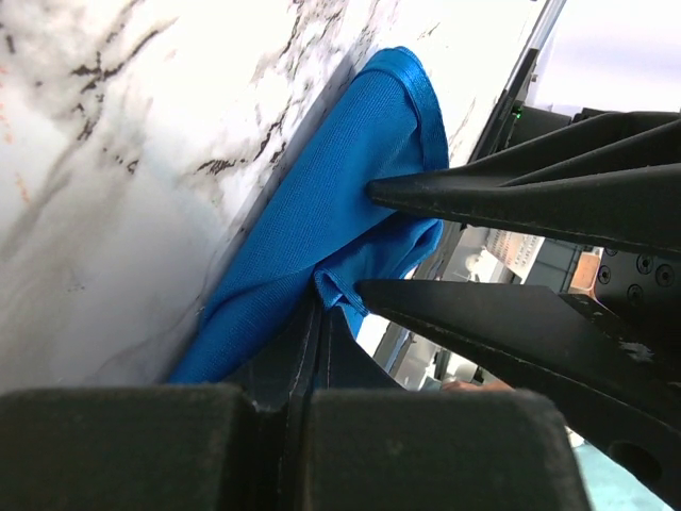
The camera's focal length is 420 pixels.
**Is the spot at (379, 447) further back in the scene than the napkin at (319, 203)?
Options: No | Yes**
No

